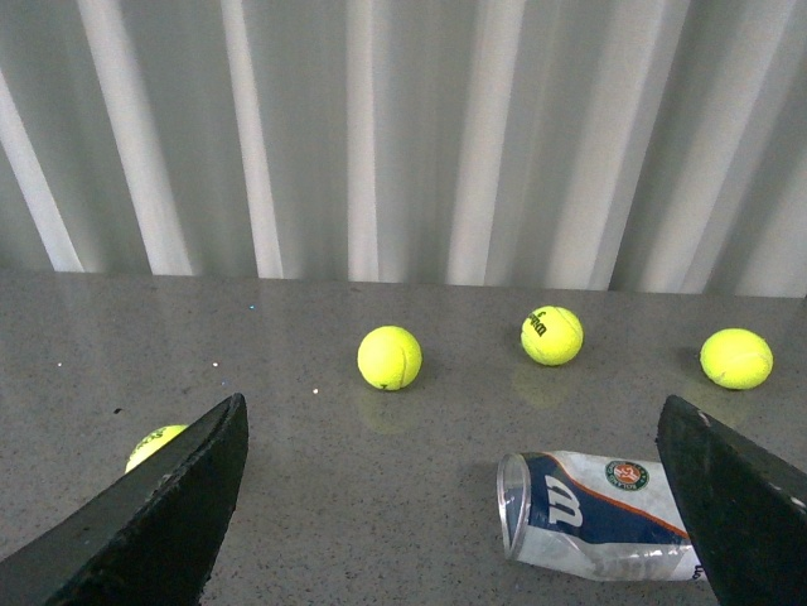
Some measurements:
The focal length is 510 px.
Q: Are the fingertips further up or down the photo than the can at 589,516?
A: The fingertips are further up in the photo.
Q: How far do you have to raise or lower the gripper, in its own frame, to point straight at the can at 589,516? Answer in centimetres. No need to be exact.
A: You'd move 21 centimetres down.
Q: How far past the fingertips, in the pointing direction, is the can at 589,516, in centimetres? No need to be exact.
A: Roughly 14 centimetres ahead of the tips.
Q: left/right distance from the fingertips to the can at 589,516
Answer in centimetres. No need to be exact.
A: Looks like 11 centimetres to the right.
